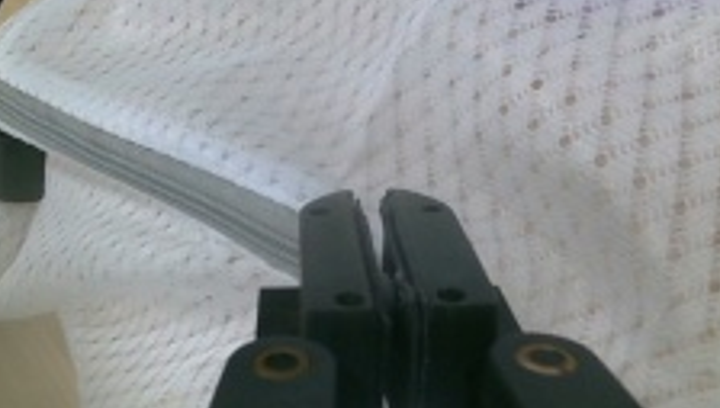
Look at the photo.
Estimate the distance between the camera and the spot at pixel (319, 316). (Unit: cm) -> 7.5 centimetres from the camera.
What distance separates the spot at pixel (625, 338) from the spot at pixel (313, 242) in cm? -> approx 6.4 centimetres
The spot at pixel (413, 403) to the spot at pixel (14, 149), how far in cm? -> I get 13.8 centimetres.
